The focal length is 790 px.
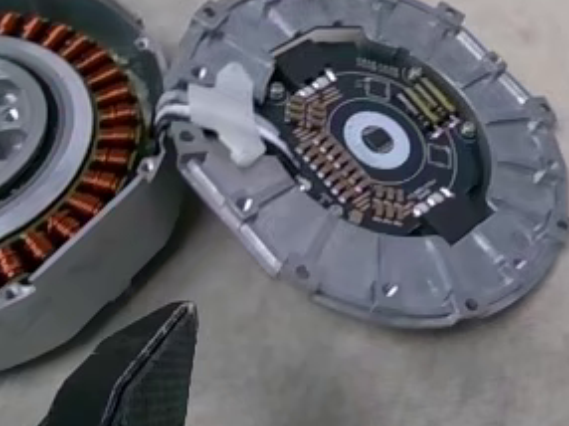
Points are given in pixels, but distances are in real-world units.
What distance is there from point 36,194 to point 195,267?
37 mm

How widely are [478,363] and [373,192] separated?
4.0cm

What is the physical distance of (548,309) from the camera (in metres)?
0.158

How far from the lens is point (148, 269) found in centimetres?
16.7

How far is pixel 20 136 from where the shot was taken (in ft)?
0.508

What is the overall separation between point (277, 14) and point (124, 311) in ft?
0.240

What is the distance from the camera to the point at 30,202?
14.4 cm

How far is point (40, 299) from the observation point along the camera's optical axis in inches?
5.39

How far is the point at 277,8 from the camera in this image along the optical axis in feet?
0.585

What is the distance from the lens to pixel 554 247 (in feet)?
0.524

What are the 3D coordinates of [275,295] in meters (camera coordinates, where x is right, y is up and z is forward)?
(-0.001, -0.017, 0.162)

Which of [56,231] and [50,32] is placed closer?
[56,231]

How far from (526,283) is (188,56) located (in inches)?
3.24

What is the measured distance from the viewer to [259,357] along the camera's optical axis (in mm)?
153

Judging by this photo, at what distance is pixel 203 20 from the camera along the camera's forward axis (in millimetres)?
168

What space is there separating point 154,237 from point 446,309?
2.27 inches

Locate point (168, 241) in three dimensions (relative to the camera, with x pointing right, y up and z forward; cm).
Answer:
(-2.5, -0.6, 17.1)

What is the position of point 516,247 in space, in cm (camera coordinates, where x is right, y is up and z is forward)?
(4.8, -0.7, 15.8)

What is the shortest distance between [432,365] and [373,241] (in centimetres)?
2.7
